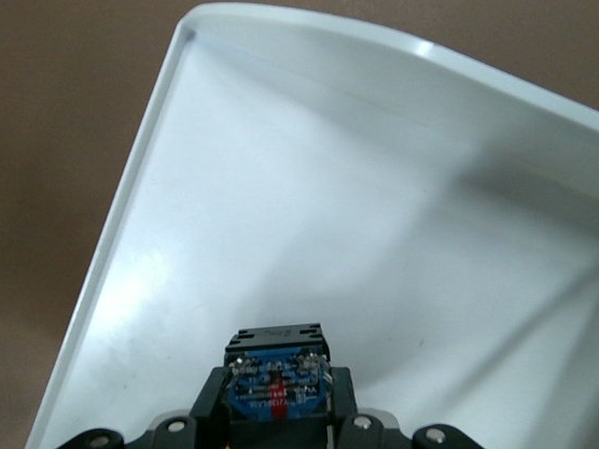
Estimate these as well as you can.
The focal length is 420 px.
[request] I want to know how far point (23, 286) is from the camera.
Options: 10.0 inches | 5.7 inches | 3.3 inches
[reply] 10.0 inches
[request] How far is point (500, 228) from where the picture was taken?
Options: 13.1 inches | 7.4 inches | 4.2 inches | 2.4 inches
[reply] 7.4 inches
[request] How far from the camera would you say point (598, 127) is?
Options: 8.3 inches | 4.2 inches
[reply] 4.2 inches
[request] Depth of point (244, 211) from the viewer?
Options: 11.1 inches | 7.3 inches
[reply] 7.3 inches
[request] Give me the difference in range between point (575, 429) and point (366, 416), the first being farther.
Options: 5.4 inches | 2.7 inches | 10.7 inches | 1.4 inches
[reply] 2.7 inches
[request] Let me know the depth of point (332, 103).
Options: 7.2 inches | 4.7 inches
[reply] 7.2 inches
[request] what is distance between point (23, 286) and point (575, 429)
Options: 7.9 inches | 18.9 inches | 12.2 inches
[reply] 12.2 inches
[request] what is distance between point (598, 127) and point (500, 228)
Options: 2.3 inches | 3.4 inches
[reply] 3.4 inches
